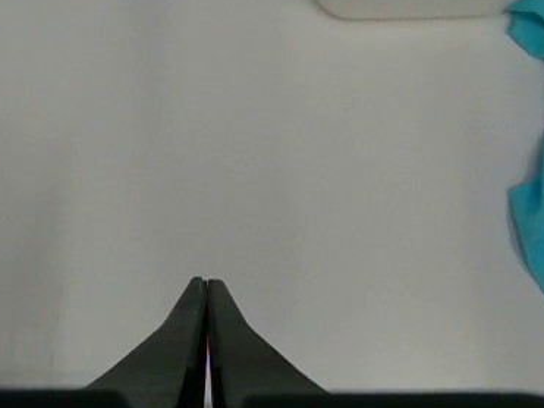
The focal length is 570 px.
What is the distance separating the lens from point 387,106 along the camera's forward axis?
445 mm

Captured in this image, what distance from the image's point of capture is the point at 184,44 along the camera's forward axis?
1.333 ft

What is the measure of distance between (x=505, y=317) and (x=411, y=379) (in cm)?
9.0

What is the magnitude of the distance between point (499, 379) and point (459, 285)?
0.232ft

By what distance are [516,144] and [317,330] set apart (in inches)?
8.93

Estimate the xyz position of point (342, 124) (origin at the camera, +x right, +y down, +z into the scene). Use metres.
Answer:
(0.051, -0.058, 0.430)

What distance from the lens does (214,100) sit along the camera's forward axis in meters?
0.403

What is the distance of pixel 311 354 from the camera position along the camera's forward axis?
38.0cm

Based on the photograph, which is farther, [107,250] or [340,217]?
[340,217]

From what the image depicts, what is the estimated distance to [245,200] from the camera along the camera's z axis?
0.392 meters

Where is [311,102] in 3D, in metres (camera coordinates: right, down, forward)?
(0.028, -0.074, 0.426)

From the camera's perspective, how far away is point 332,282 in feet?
1.302

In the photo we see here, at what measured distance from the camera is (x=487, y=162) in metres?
0.460

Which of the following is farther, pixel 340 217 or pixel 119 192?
pixel 340 217

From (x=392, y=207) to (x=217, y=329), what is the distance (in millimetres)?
335

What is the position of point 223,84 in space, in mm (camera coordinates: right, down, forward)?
(-35, -85, 408)

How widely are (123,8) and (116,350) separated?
23.6 cm

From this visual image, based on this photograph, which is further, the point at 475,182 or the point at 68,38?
the point at 475,182

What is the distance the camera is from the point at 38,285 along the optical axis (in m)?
0.338

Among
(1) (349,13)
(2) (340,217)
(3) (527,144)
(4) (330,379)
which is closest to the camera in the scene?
(4) (330,379)

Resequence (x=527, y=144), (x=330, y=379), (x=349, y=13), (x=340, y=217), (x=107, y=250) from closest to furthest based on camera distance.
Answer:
(x=107, y=250) < (x=330, y=379) < (x=340, y=217) < (x=349, y=13) < (x=527, y=144)

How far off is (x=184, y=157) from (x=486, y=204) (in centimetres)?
23.3

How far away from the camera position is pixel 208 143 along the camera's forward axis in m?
0.394
